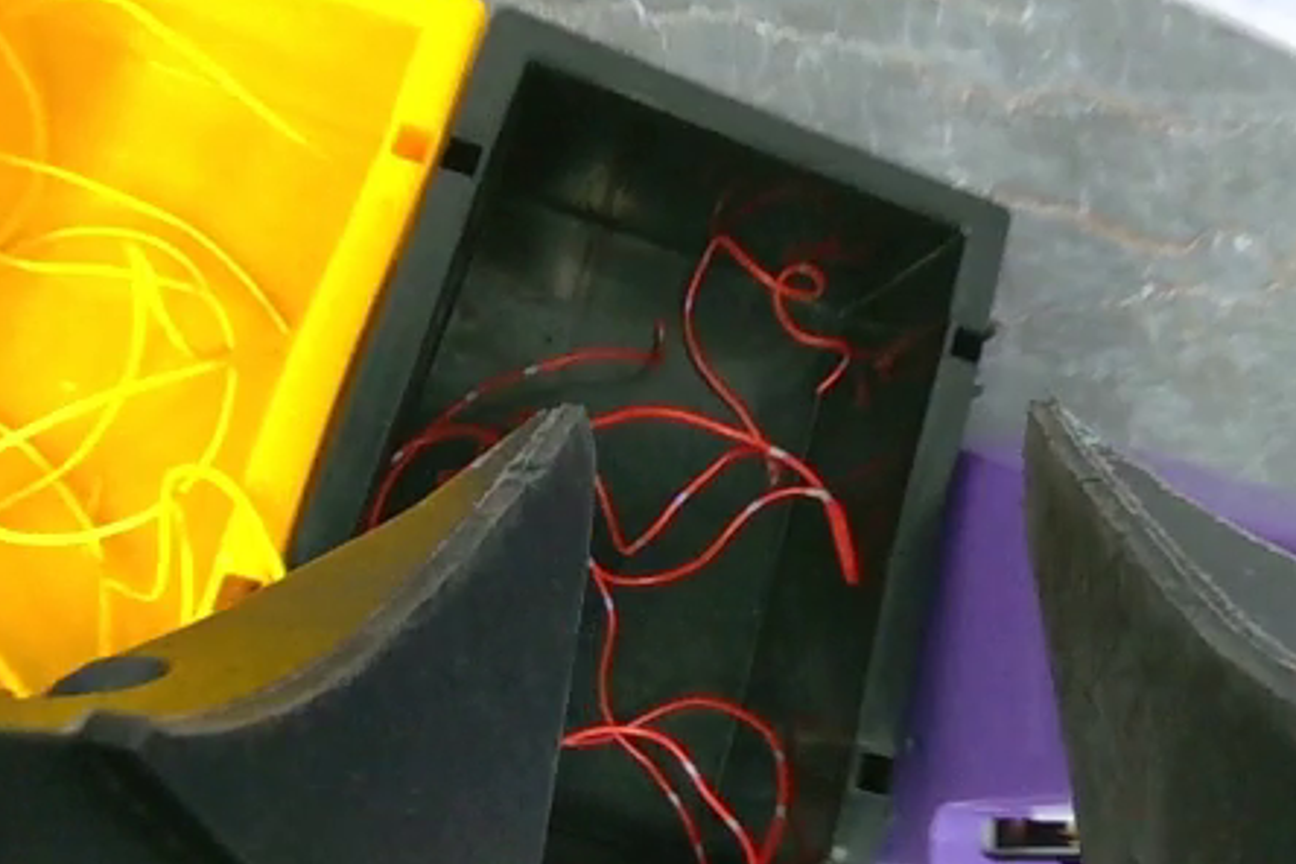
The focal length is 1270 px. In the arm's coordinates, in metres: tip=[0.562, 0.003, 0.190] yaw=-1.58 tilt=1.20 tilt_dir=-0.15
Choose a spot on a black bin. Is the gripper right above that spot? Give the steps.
Black bin: at (602, 159)
Spot straight below the gripper: (566, 552)
Error right in the image ≈ -0.003 m
Error up in the image ≈ 0.085 m
Image right, in the arm's axes = (cos(yaw), sin(yaw)) = (cos(-1.58), sin(-1.58)) = (-0.009, -1.000)
Image up, in the arm's axes = (-sin(yaw), cos(yaw)) = (1.000, -0.009)
Move = error right × image right + error up × image up = -0.003 × (-0.009, -1.000) + 0.085 × (1.000, -0.009) = (0.085, 0.002) m
Target = tip + move = (0.562, 0.003) + (0.085, 0.002) = (0.647, 0.005) m
Distance to move = √(0.085² + 0.002²) = 0.085 m
Lined up (within 0.02 m)? 0.085 ≥ 0.02, so no
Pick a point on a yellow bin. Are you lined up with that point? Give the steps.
Yellow bin: at (18, 138)
Spot straight below the gripper: (566, 552)
Error right in the image ≈ -0.131 m
Error up in the image ≈ 0.090 m
Image right, in the arm's axes = (cos(yaw), sin(yaw)) = (cos(-1.58), sin(-1.58)) = (-0.009, -1.000)
Image up, in the arm's axes = (-sin(yaw), cos(yaw)) = (1.000, -0.009)
Move = error right × image right + error up × image up = -0.131 × (-0.009, -1.000) + 0.090 × (1.000, -0.009) = (0.091, 0.130) m
Target = tip + move = (0.562, 0.003) + (0.091, 0.130) = (0.653, 0.133) m
Distance to move = √(0.091² + 0.130²) = 0.159 m
Lined up (within 0.02 m)? 0.159 ≥ 0.02, so no
